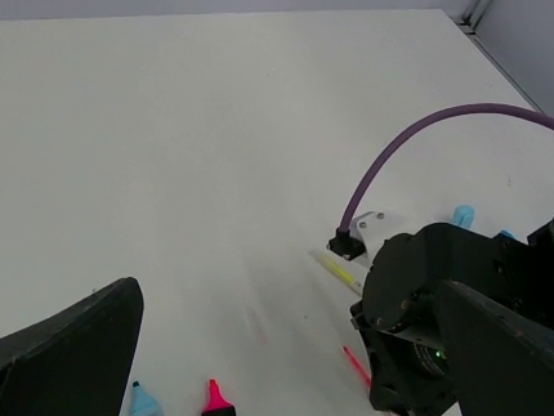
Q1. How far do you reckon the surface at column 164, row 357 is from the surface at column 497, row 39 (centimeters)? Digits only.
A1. 86.7

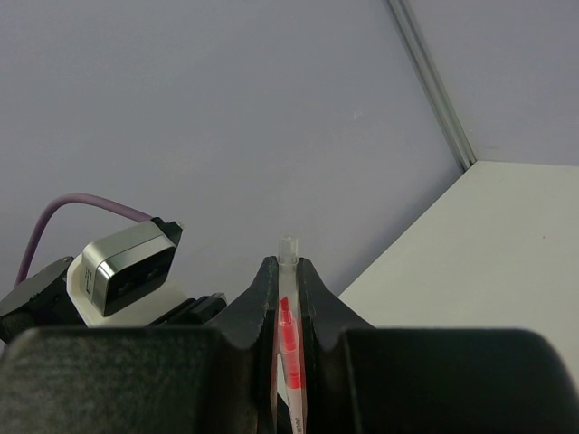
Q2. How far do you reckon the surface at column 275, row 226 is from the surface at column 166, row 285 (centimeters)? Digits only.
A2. 49.6

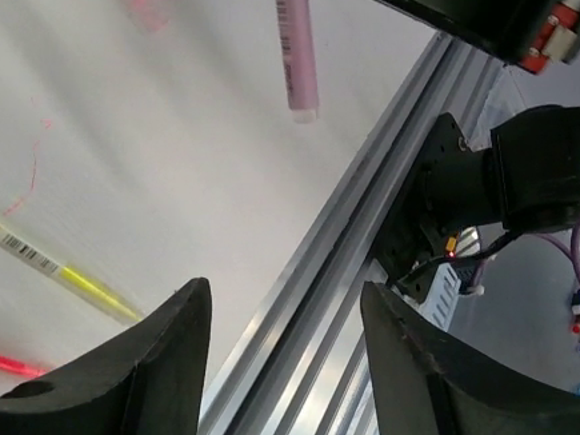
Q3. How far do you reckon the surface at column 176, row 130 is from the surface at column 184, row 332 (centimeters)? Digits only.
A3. 20.6

